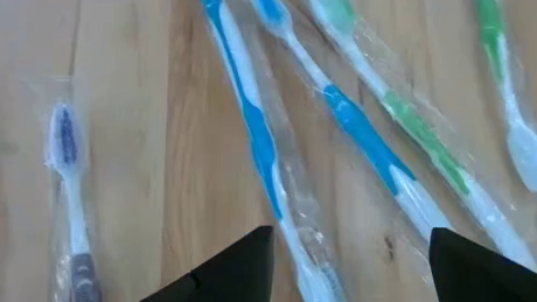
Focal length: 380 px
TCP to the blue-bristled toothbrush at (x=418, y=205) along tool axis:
6.1 centimetres
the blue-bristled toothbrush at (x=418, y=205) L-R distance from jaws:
right: 3.6 centimetres
